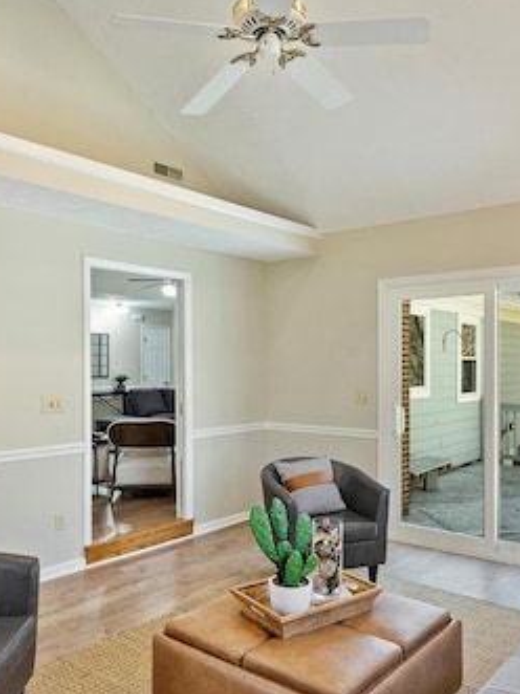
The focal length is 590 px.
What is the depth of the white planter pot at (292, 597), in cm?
232.8
